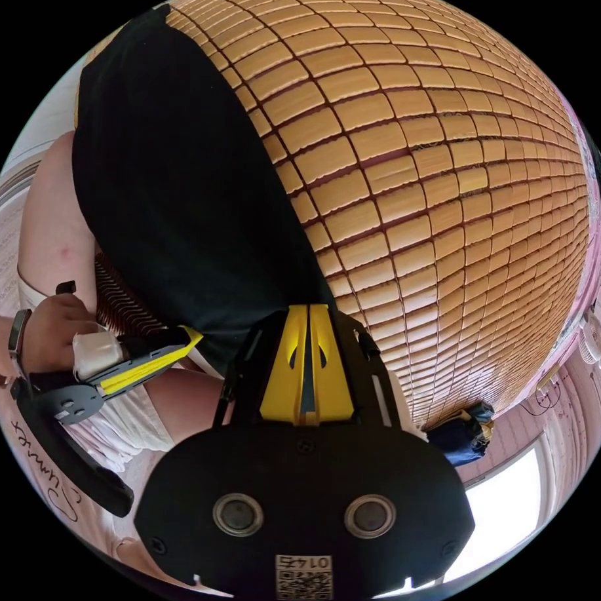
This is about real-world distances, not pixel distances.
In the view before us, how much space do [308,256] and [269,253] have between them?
0.086ft

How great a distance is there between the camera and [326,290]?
5.38 inches

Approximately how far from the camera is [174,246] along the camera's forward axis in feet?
0.390

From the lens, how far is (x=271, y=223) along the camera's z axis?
0.109m

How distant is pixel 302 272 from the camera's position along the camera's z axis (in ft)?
0.421

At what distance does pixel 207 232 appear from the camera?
0.112 m

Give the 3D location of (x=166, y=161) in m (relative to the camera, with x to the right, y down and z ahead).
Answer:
(-0.090, -0.092, 0.081)

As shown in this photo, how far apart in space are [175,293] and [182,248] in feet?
0.158

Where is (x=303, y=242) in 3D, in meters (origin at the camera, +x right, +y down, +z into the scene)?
(0.002, -0.038, 0.116)

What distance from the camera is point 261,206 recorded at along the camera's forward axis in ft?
0.338

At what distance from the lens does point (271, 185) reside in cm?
9.6

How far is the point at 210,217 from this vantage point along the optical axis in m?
0.106

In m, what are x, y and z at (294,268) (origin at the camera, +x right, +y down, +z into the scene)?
(-0.004, -0.022, 0.127)

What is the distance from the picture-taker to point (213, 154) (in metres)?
0.083
